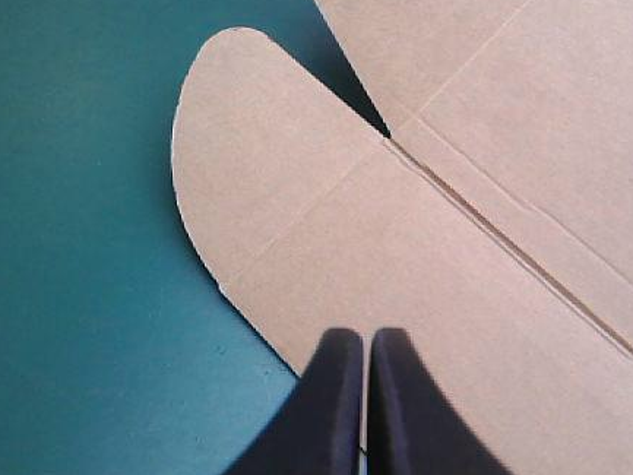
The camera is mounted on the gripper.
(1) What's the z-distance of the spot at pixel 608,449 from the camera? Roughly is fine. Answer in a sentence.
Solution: The distance between the lens and the spot at pixel 608,449 is 28 centimetres.
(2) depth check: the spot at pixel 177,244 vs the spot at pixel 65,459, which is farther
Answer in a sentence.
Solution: Given the spot at pixel 177,244 and the spot at pixel 65,459, the farther one from the lens is the spot at pixel 177,244.
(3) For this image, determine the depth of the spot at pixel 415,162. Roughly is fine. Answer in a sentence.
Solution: The estimated depth of the spot at pixel 415,162 from the camera is 33 centimetres.
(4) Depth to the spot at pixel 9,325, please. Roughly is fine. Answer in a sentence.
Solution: The spot at pixel 9,325 appears at a camera distance of 30 centimetres.
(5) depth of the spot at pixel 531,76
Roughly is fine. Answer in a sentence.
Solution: From the lens, the spot at pixel 531,76 is about 32 centimetres away.
